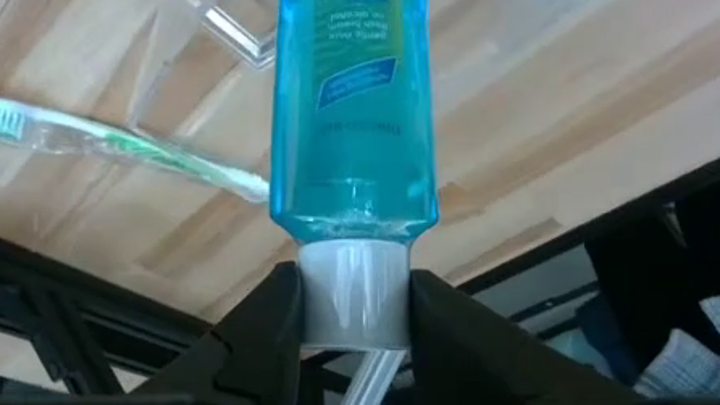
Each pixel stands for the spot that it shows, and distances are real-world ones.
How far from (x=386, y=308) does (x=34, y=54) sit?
19.8cm

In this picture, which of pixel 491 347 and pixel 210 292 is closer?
pixel 491 347

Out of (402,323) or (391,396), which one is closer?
(402,323)

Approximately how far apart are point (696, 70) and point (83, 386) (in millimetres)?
367

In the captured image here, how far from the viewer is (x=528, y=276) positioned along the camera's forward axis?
386 millimetres

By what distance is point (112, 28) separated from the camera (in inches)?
8.06

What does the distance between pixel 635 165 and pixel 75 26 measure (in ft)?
0.96

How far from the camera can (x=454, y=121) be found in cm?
26.8

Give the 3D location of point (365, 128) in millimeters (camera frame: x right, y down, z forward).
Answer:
(1, -15, 104)

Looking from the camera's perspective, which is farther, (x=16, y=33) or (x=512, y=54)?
(x=512, y=54)

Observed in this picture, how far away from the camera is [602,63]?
25.3 cm

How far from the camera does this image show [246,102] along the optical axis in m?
0.24

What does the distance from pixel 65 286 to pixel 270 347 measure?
0.30 metres

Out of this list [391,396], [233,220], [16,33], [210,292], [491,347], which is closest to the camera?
[491,347]

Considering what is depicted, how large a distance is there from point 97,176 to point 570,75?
24.1cm

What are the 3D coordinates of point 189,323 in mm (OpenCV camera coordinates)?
(-125, 89, 373)

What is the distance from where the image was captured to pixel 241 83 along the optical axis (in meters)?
0.23

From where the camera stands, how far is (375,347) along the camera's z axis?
0.319ft

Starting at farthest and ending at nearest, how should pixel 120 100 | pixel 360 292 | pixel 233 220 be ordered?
pixel 233 220
pixel 120 100
pixel 360 292

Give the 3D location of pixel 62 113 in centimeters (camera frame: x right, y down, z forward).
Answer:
(-13.9, -4.1, 23.0)

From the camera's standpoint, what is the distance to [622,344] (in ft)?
3.57

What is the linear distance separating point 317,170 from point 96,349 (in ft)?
0.90

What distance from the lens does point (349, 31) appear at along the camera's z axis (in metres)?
0.11
